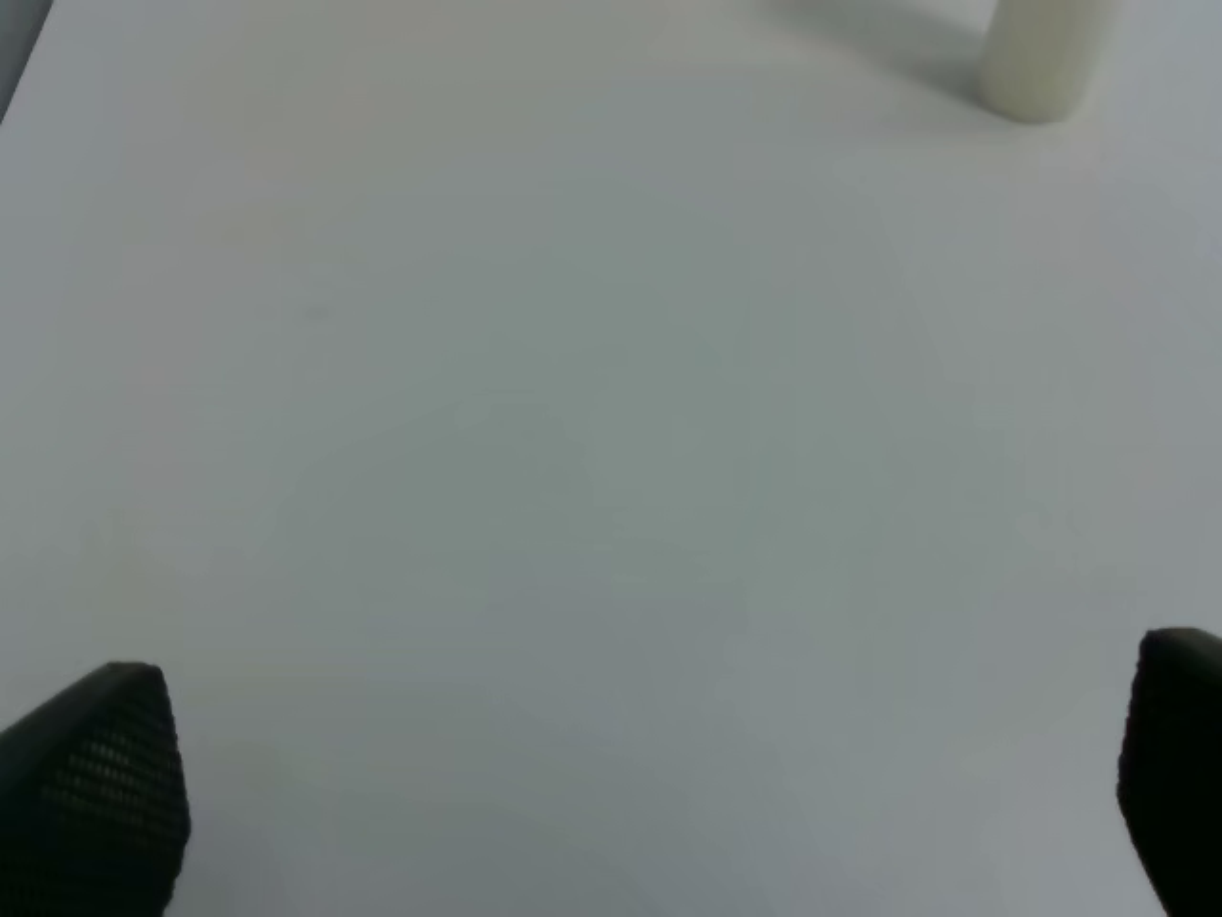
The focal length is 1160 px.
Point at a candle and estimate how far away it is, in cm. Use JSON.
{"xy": [1047, 52], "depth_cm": 48.8}
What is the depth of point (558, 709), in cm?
36.9
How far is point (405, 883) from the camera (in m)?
0.340
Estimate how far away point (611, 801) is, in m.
0.355
